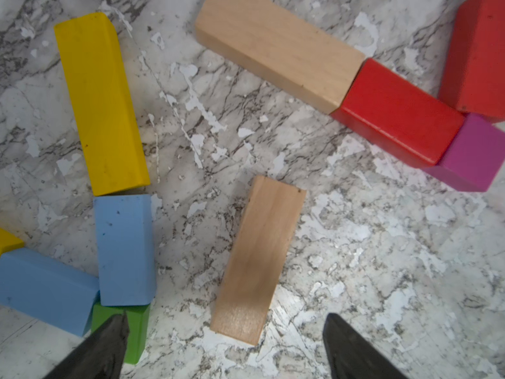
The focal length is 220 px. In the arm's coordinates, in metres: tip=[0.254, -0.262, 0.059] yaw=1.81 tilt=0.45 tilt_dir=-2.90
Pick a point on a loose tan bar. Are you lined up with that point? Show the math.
Loose tan bar: at (257, 260)
Going straight down, the gripper lands at: (220, 290)
Offset right in the picture ≈ 0.021 m
Offset up in the picture ≈ 0.016 m
Picture right, in the arm's axes = (cos(yaw), sin(yaw)) = (cos(1.81), sin(1.81)) = (-0.237, 0.972)
Picture up, in the arm's axes = (-sin(yaw), cos(yaw)) = (-0.972, -0.237)
Move = offset right × picture right + offset up × picture up = 0.021 × (-0.237, 0.972) + 0.016 × (-0.972, -0.237) = (-0.021, 0.017) m
New position = tip + move = (0.254, -0.262) + (-0.021, 0.017) = (0.233, -0.245) m
Distance to move = √((-0.021)² + 0.017²) = 0.027 m
Lined up (within 0.02 m)? 0.027 ≥ 0.02, so no
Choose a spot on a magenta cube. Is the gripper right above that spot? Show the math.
Magenta cube: at (479, 151)
Going straight down, the gripper lands at: (220, 290)
Offset right in the picture ≈ 0.140 m
Offset up in the picture ≈ 0.073 m
Picture right, in the arm's axes = (cos(yaw), sin(yaw)) = (cos(1.81), sin(1.81)) = (-0.237, 0.972)
Picture up, in the arm's axes = (-sin(yaw), cos(yaw)) = (-0.972, -0.237)
Move = offset right × picture right + offset up × picture up = 0.140 × (-0.237, 0.972) + 0.073 × (-0.972, -0.237) = (-0.104, 0.119) m
New position = tip + move = (0.254, -0.262) + (-0.104, 0.119) = (0.150, -0.143) m
Distance to move = √((-0.104)² + 0.119²) = 0.158 m
Lined up (within 0.02 m)? 0.158 ≥ 0.02, so no
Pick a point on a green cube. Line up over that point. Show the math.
Green cube: at (139, 330)
Going straight down, the gripper lands at: (220, 290)
Offset right in the picture ≈ -0.046 m
Offset up in the picture ≈ -0.022 m
Picture right, in the arm's axes = (cos(yaw), sin(yaw)) = (cos(1.81), sin(1.81)) = (-0.237, 0.972)
Picture up, in the arm's axes = (-sin(yaw), cos(yaw)) = (-0.972, -0.237)
Move = offset right × picture right + offset up × picture up = -0.046 × (-0.237, 0.972) + (-0.022) × (-0.972, -0.237) = (0.032, -0.039) m
New position = tip + move = (0.254, -0.262) + (0.032, -0.039) = (0.286, -0.301) m
Distance to move = √(0.032² + (-0.039)²) = 0.050 m
Lined up before moving (within 0.02 m)? 0.050 ≥ 0.02, so no
